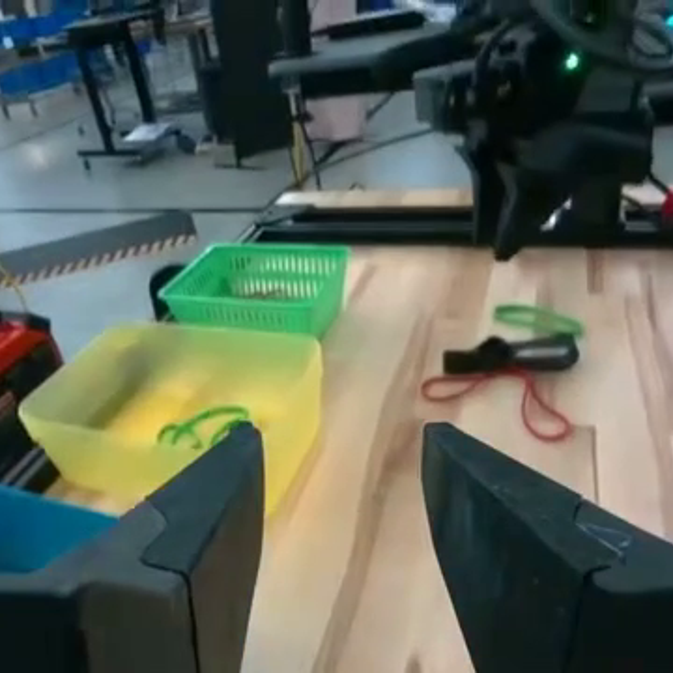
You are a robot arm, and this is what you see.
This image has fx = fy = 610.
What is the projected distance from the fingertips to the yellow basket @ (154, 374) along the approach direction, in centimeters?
37.0 cm
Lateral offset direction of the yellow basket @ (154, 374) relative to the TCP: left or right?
left
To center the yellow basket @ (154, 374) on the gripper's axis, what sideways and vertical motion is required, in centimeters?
12.5 cm to the left / 14.3 cm down
